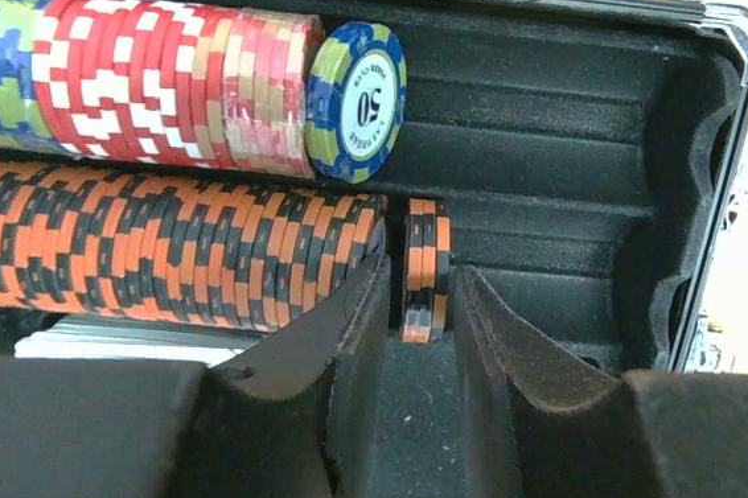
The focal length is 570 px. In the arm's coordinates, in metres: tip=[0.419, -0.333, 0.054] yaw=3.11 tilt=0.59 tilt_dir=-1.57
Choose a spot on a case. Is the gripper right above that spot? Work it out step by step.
Case: at (695, 128)
Where the gripper would land: (417, 270)
Gap right in the picture ≈ 0.070 m
Gap up in the picture ≈ 0.038 m
Picture right, in the arm's axes = (cos(yaw), sin(yaw)) = (cos(3.11), sin(3.11)) = (-1.000, 0.032)
Picture up, in the arm's axes = (-sin(yaw), cos(yaw)) = (-0.032, -1.000)
Move = gap right · picture right + gap up · picture up = 0.070 · (-1.000, 0.032) + 0.038 · (-0.032, -1.000) = (-0.071, -0.036) m
Goal = tip + move = (0.419, -0.333) + (-0.071, -0.036) = (0.348, -0.369) m
Length of the move = √((-0.071)² + (-0.036)²) = 0.080 m
Lined up (within 0.02 m)? 0.080 ≥ 0.02, so no
